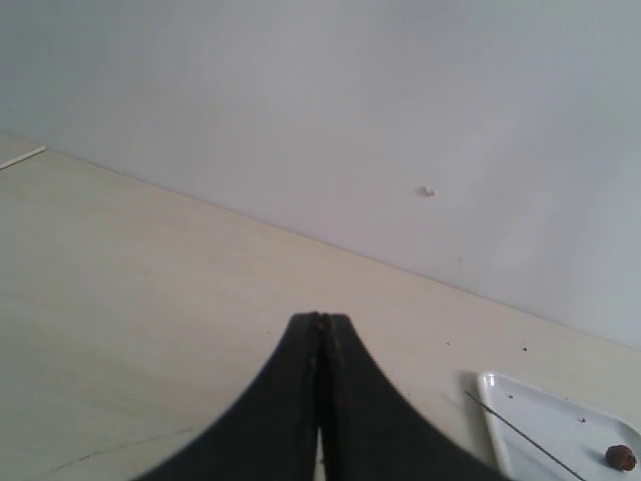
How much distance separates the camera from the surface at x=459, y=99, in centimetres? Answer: 61.9
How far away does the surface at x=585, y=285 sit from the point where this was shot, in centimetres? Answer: 71.9
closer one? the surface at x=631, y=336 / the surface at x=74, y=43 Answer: surface at x=74, y=43
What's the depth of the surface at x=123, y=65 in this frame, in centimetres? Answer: 63.0
